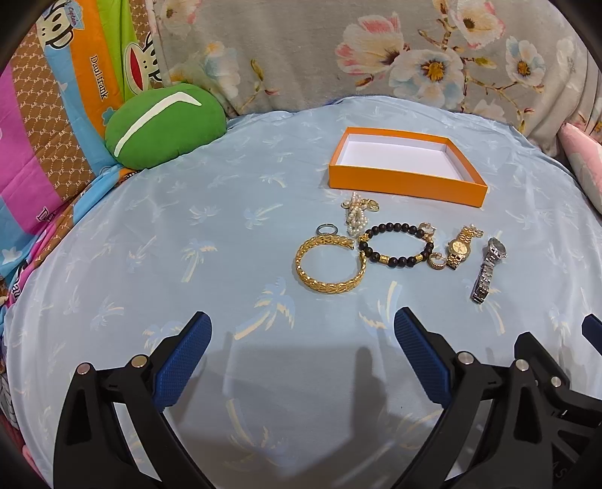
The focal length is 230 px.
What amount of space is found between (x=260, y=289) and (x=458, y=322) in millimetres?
155

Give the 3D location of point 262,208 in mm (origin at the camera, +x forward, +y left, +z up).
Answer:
(266, 45, 42)

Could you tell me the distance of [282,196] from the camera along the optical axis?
28.2 cm

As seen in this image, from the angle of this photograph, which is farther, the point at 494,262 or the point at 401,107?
the point at 401,107

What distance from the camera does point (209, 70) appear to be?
1.605 ft

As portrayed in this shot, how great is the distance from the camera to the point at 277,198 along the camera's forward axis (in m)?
0.280

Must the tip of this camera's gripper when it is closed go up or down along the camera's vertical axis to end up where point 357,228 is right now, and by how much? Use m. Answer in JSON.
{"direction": "up", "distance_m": 0.050}

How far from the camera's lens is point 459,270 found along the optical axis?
6.58 inches

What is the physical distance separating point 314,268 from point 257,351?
0.268ft

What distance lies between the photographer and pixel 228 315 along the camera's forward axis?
162 mm

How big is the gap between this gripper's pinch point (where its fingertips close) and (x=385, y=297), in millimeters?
70

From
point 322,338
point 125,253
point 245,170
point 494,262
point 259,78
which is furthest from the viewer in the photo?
point 259,78

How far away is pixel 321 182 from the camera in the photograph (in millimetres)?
298

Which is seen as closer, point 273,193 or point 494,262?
point 494,262

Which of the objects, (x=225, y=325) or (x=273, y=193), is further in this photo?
(x=273, y=193)

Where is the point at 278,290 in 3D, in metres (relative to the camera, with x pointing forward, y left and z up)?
(0.175, 0.017, -0.036)

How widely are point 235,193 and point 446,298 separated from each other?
0.902 ft

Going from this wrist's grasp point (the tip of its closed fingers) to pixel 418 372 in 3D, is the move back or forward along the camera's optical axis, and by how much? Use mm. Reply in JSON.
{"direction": "back", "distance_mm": 51}

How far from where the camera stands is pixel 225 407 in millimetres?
109

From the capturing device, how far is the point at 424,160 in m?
0.338

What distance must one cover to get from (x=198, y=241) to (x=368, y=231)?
17.3 cm

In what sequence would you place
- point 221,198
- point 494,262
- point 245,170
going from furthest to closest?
point 245,170 > point 221,198 > point 494,262

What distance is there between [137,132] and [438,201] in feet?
2.157

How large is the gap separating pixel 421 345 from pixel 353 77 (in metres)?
0.639

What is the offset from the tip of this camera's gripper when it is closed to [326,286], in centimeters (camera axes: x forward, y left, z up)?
(3.6, -1.9, 0.4)

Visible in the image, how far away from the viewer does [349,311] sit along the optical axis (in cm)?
15.6

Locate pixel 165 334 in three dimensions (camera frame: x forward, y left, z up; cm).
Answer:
(14.9, 10.6, -7.1)
